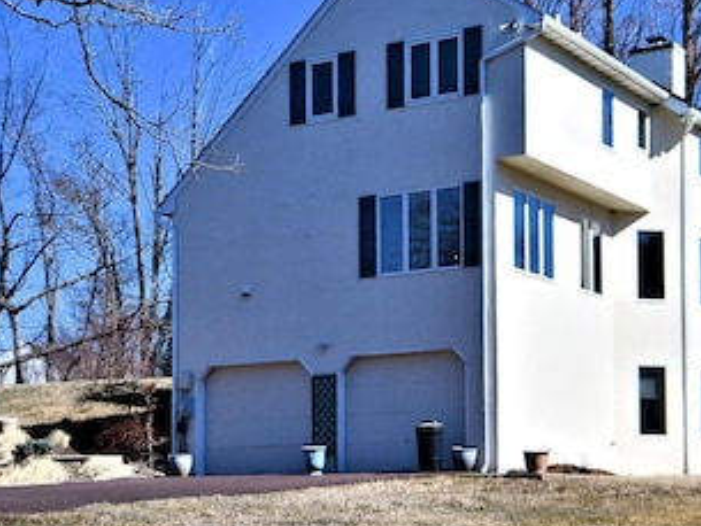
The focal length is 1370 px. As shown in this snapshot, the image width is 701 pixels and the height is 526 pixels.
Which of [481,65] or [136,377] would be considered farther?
[136,377]

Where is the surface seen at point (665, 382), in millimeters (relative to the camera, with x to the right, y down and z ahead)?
(5729, 2174, 24681)

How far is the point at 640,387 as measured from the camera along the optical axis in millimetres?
24521

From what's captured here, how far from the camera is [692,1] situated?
97.9 ft

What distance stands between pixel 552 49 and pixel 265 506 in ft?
32.2

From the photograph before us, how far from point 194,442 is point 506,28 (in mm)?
8879

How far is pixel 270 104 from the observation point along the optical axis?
23.3 meters

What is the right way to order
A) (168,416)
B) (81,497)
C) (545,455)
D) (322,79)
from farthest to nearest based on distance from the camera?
(168,416), (322,79), (545,455), (81,497)

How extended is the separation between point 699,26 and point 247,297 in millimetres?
12996

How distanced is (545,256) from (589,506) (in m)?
7.43

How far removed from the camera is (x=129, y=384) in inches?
1252

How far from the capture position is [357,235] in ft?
71.3

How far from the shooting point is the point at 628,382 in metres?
24.4

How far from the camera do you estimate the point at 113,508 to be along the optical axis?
1396cm

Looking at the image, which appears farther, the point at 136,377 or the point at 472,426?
the point at 136,377

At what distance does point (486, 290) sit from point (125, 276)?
1620 cm

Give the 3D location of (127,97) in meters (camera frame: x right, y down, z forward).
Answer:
(-1.34, -0.99, 8.36)

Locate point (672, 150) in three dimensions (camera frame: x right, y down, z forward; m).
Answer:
(6.05, -2.12, 25.57)

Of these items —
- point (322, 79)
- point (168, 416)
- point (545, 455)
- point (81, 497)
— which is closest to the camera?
point (81, 497)

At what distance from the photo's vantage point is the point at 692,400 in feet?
82.6

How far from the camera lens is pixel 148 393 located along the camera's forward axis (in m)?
28.7

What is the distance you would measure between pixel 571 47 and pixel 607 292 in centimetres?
493

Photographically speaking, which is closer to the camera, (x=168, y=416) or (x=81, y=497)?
(x=81, y=497)
